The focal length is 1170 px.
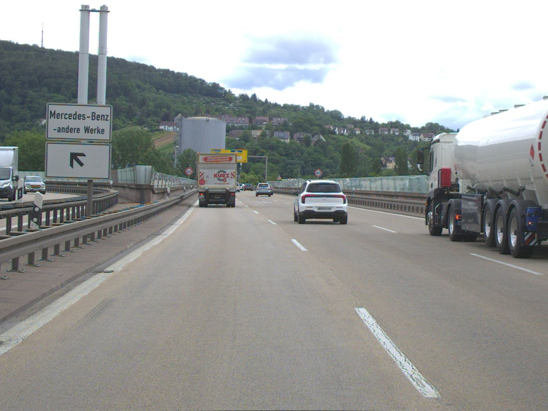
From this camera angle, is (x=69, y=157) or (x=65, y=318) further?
(x=69, y=157)

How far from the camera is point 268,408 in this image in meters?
8.09

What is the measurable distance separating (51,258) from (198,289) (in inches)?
204

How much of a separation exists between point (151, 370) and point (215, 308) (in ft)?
15.3

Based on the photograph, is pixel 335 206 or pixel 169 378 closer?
pixel 169 378

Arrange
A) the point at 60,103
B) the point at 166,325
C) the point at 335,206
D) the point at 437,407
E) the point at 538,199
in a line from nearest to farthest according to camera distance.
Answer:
the point at 437,407, the point at 166,325, the point at 538,199, the point at 60,103, the point at 335,206

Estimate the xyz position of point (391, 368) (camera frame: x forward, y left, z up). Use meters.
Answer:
(9.87, -0.99, -1.36)

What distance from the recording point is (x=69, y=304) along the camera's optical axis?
14570mm

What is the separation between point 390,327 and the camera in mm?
12572

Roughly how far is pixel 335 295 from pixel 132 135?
14021mm

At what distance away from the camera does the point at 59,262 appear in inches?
799

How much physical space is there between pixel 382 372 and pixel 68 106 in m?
20.5

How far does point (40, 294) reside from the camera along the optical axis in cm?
1508

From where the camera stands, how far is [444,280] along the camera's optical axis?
1849 centimetres

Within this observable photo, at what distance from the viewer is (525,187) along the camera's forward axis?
25332 mm

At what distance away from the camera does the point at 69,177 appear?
1137 inches

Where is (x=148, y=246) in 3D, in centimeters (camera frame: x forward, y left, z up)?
(2751, 295, -95)

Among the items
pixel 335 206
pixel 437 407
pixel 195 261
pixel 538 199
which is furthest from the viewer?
pixel 335 206

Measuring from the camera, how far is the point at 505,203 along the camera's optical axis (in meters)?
26.0

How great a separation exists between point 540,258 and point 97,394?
1613 cm

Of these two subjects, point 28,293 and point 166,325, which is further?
point 28,293

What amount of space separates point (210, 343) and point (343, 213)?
105 ft

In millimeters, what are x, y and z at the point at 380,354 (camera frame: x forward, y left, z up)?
(10675, -967, -1345)
